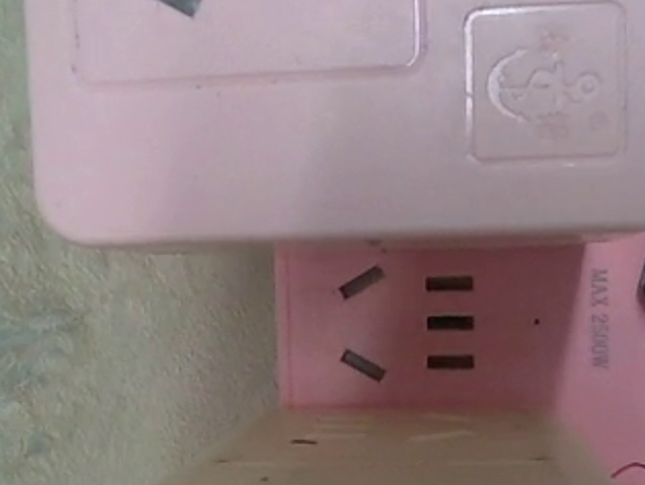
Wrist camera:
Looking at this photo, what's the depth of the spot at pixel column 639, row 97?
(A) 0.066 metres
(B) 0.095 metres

A

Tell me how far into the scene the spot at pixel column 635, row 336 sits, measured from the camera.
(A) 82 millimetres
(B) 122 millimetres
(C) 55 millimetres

B

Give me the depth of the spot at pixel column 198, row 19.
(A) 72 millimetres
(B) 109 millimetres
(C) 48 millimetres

A

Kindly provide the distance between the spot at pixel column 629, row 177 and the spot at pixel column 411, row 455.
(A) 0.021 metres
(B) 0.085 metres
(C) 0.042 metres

C

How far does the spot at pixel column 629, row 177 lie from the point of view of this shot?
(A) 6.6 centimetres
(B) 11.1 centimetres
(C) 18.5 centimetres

A

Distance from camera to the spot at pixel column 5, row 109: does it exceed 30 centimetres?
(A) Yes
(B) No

B

